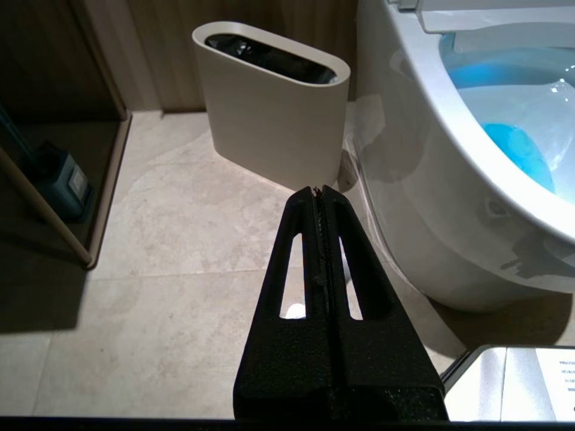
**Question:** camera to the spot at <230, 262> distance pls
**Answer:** Around 822 millimetres.

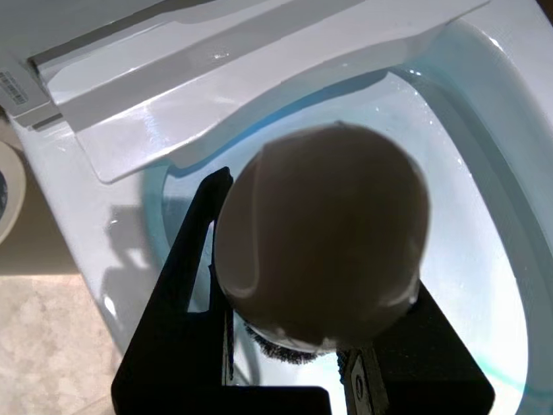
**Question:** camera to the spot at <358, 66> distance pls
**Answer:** Around 332 millimetres.

